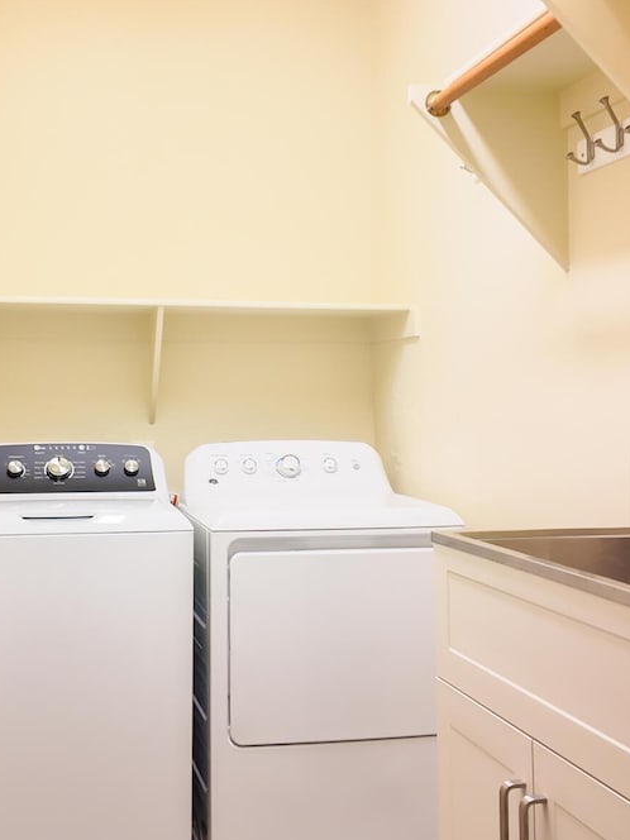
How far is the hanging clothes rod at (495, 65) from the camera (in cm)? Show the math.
Edges: (427, 112), (557, 20)
True size: about 29.8 cm
Size in pixels = sqrt((557 - 427)^2 + (112 - 20)^2) = 159 px
Focal length: about 1010 px
Distance = focal length * true size / size in pixels = 1010 * 29.8 / 159 = 189.3 cm
